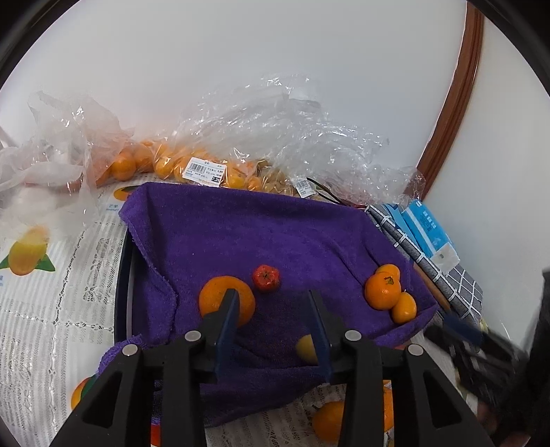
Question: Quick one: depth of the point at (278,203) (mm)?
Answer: 276 millimeters

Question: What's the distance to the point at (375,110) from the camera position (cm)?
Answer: 43.1 centimeters

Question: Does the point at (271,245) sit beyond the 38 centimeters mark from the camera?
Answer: no

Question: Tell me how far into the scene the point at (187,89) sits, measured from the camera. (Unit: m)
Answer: 0.292 meters

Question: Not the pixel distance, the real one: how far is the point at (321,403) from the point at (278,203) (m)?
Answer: 0.228 meters

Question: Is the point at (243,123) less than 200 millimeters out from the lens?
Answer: no

